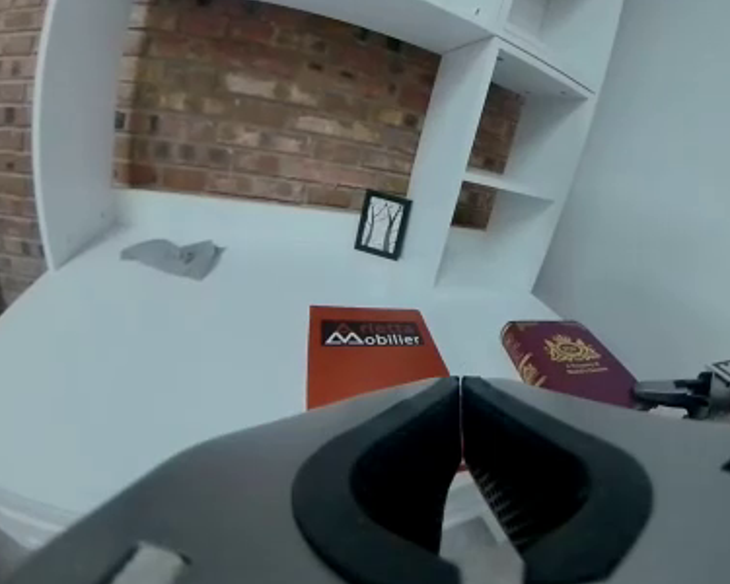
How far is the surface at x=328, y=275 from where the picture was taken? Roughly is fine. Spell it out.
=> sixty-one centimetres
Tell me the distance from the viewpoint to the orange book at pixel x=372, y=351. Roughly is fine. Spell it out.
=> thirty-nine centimetres
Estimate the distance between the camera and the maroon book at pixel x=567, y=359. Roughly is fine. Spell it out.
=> thirty-seven centimetres
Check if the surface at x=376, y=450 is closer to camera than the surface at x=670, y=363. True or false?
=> true
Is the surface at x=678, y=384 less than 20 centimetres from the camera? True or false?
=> false
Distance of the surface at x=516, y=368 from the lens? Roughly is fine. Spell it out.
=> forty-one centimetres
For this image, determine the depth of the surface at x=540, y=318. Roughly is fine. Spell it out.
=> fifty-seven centimetres
